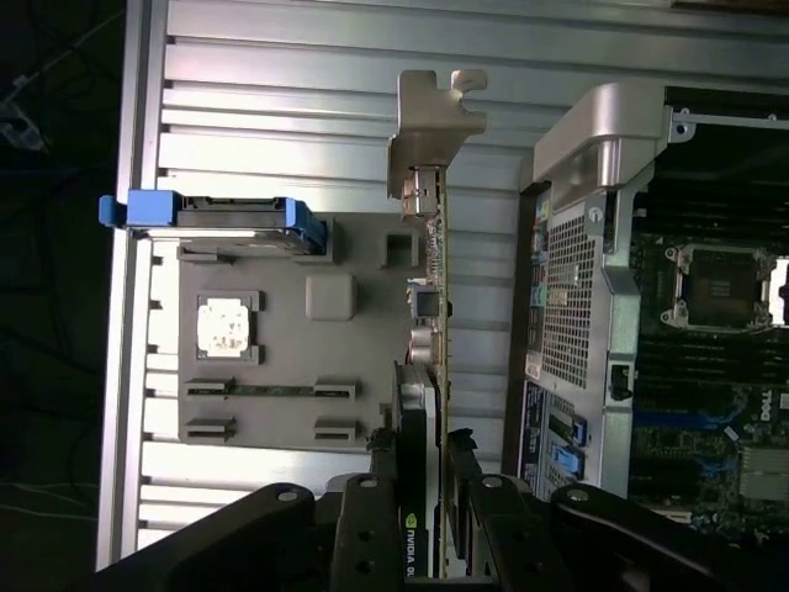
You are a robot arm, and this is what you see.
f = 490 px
Is the square metal CPU socket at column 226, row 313 more than 9cm wide from edge to edge?
No.
Getting the square metal CPU socket to the motherboard at column 710, row 246 means moving it which way on screen, right or left?
Right.
